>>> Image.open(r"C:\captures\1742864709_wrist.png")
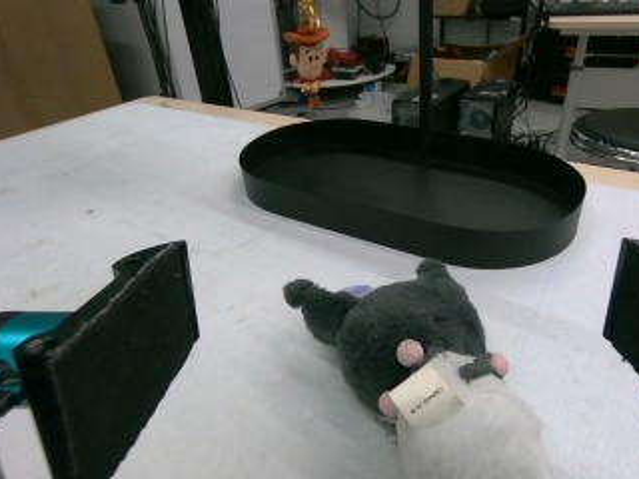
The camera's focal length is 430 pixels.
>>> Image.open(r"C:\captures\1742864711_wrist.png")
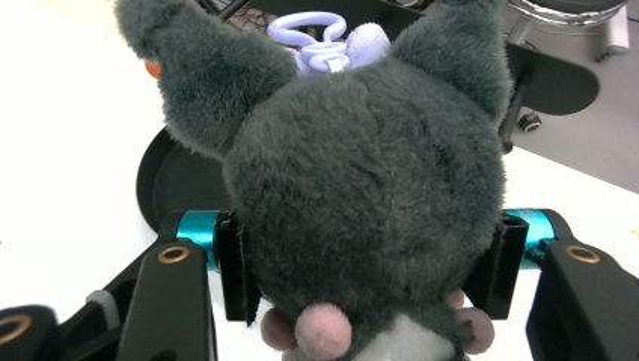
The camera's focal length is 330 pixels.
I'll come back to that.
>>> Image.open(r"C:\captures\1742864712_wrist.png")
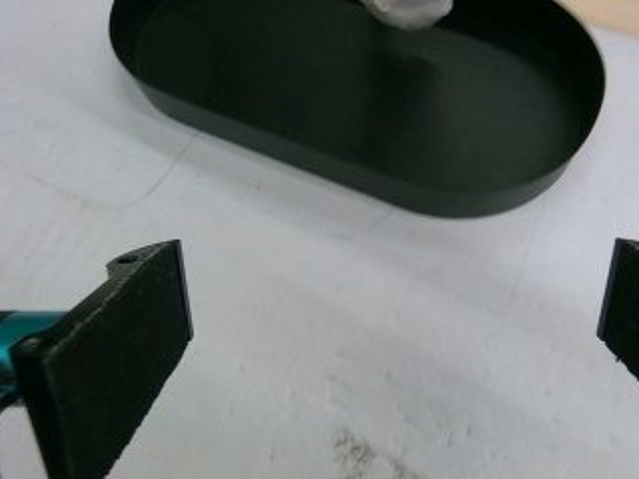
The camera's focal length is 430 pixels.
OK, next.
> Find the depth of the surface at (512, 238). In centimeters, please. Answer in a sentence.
Measured from the camera, the surface at (512, 238) is 22.0 cm away.
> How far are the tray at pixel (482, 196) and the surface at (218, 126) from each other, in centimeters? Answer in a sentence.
A string stretched from the tray at pixel (482, 196) to the surface at (218, 126) would measure 14.9 cm.
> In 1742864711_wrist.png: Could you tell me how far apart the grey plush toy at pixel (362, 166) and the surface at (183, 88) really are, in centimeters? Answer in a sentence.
From the grey plush toy at pixel (362, 166) to the surface at (183, 88) it is 3.6 cm.
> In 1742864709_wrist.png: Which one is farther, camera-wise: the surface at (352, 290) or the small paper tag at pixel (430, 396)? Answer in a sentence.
For the surface at (352, 290) versus the small paper tag at pixel (430, 396), the deeper object is the surface at (352, 290).
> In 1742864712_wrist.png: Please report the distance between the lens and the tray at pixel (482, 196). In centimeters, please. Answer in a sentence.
The image puts the tray at pixel (482, 196) at a depth of 20.3 cm.
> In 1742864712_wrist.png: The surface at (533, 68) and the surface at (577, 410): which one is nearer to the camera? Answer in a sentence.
Looking at the surface at (533, 68) and the surface at (577, 410), what sits nearer the lens is the surface at (577, 410).
